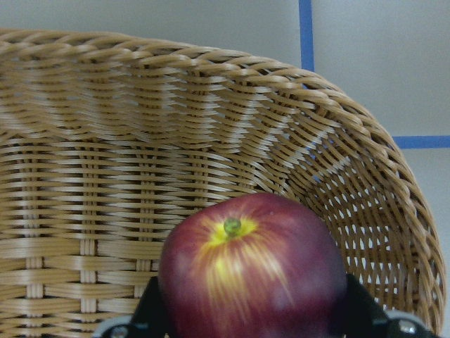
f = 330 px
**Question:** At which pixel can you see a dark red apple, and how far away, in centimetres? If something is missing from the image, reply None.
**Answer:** (253, 278), 11.9 centimeters

